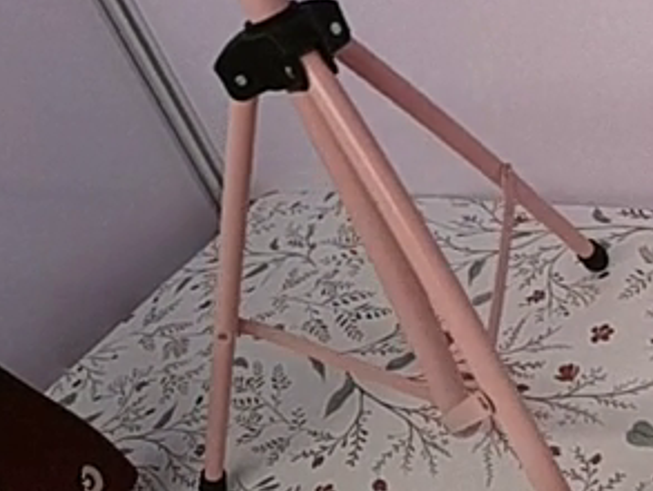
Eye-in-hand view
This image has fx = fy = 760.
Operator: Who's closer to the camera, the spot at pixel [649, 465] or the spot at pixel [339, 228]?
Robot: The spot at pixel [649, 465].
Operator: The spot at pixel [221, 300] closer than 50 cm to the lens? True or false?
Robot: True.
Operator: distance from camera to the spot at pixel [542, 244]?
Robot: Approximately 60.0 cm.
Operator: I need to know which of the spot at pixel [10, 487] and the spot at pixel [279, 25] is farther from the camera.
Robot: The spot at pixel [10, 487].
